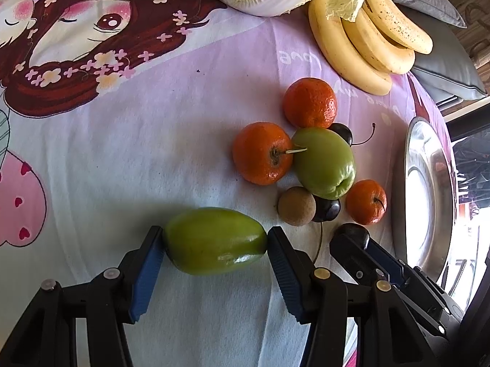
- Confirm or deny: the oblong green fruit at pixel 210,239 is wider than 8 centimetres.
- No.
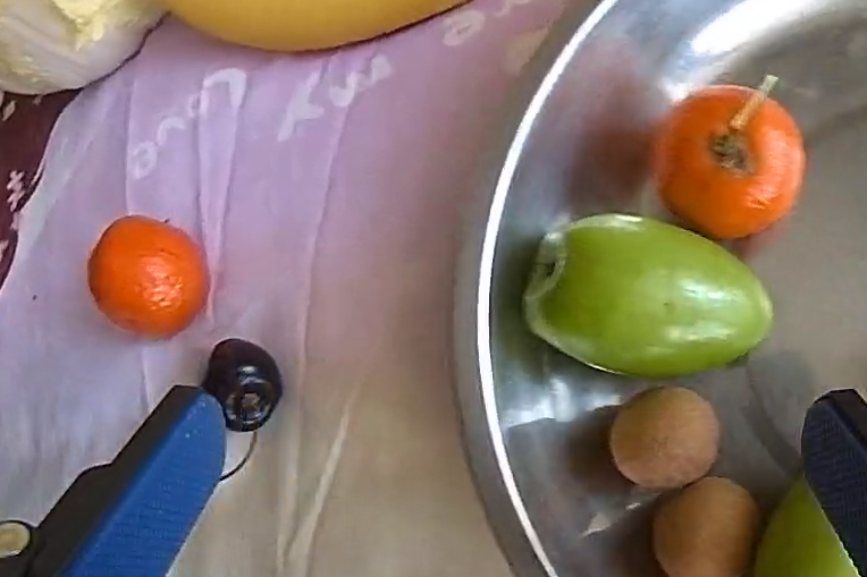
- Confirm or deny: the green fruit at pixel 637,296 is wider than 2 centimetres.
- Yes.
